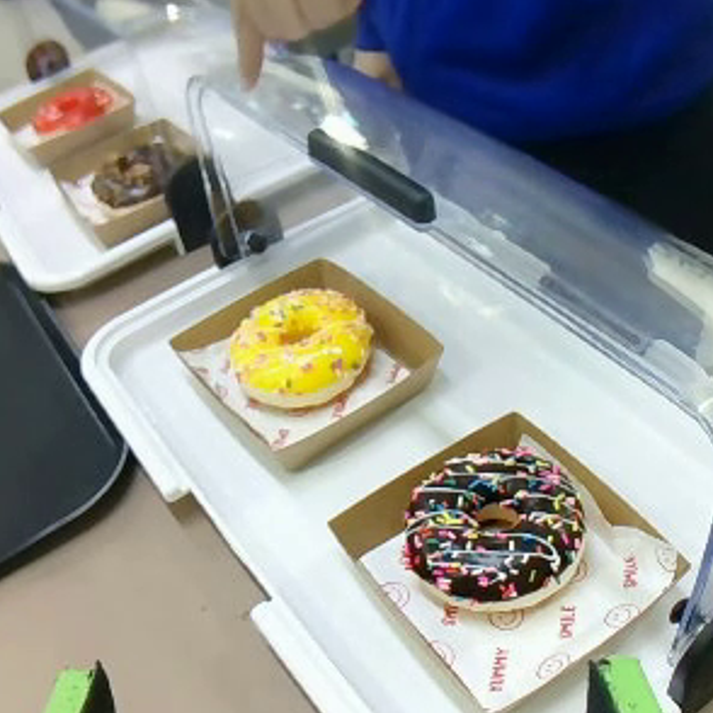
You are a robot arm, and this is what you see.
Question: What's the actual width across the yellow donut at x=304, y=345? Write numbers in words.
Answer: Nine centimetres

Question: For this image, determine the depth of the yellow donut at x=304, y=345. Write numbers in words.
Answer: Fifty-five centimetres

